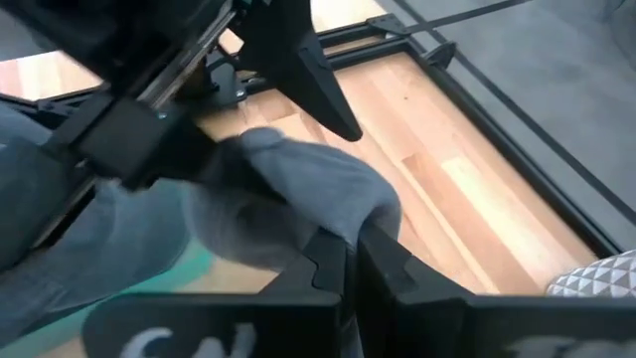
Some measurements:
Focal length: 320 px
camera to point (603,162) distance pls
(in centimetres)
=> 172.7
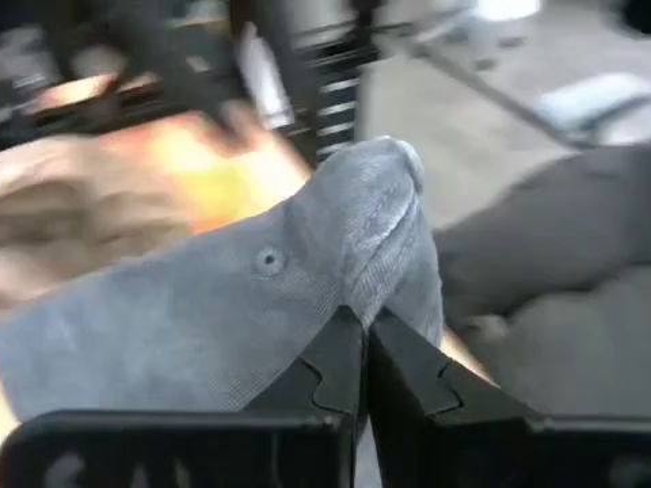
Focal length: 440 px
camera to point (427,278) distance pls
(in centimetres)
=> 11.6
